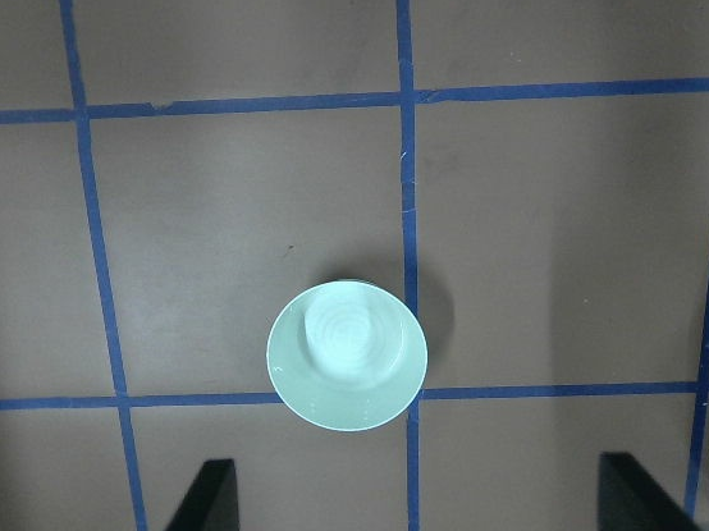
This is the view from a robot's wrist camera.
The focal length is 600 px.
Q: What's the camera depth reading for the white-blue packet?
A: No white-blue packet in view, so I can't say.
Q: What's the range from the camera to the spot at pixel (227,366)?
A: ~0.495 m
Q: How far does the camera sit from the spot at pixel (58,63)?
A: ~0.440 m
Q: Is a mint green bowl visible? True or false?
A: True
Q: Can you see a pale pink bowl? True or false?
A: False
